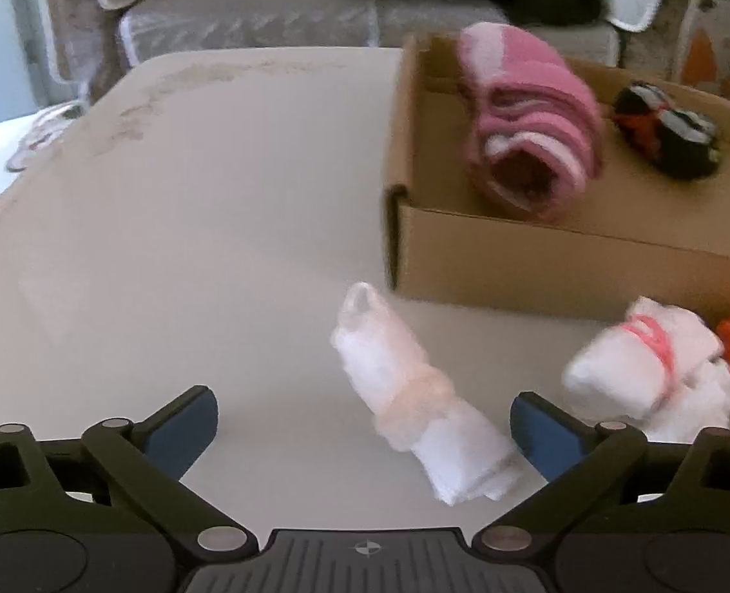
[INFO] depth at point [336, 234]: 22.9 cm
[INFO] point [92, 556] vs point [133, 468] nearer: point [92, 556]
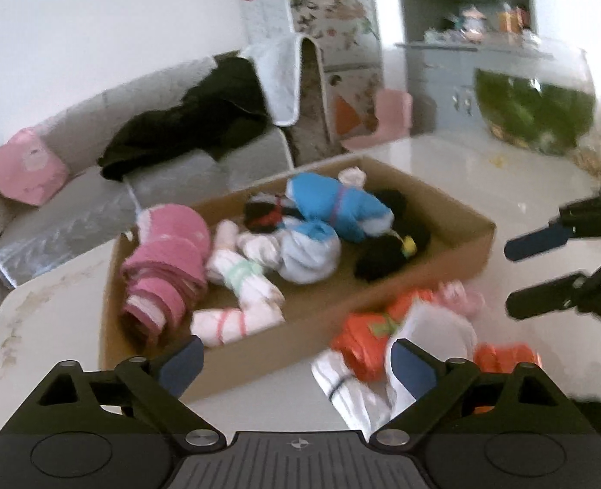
[INFO] depth at point [160, 183]: 99.0 cm
[INFO] point [136, 385] vs point [150, 89] nearer: point [136, 385]
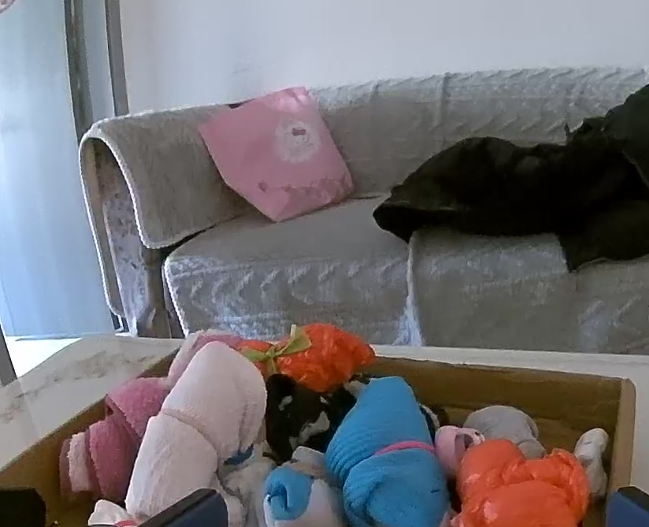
[INFO] depth at point [133, 101]: 207.6 cm
[INFO] point [1, 244] vs point [114, 438] nearer: point [114, 438]
